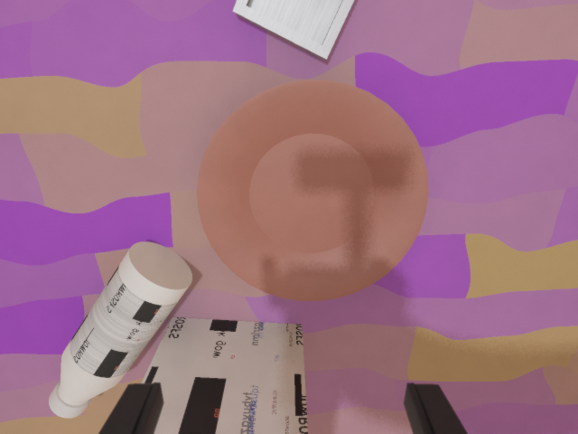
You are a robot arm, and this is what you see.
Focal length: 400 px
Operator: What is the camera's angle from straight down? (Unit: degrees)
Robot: 20°
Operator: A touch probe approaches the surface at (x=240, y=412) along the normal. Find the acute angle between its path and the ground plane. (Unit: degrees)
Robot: 0°
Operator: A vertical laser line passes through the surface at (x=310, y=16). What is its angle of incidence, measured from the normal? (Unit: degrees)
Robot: 0°
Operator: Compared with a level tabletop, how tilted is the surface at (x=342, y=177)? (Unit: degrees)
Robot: 0°
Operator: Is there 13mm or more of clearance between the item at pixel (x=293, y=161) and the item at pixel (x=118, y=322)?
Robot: Yes
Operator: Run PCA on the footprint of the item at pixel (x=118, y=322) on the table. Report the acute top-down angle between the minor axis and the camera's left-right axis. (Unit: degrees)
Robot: 36°
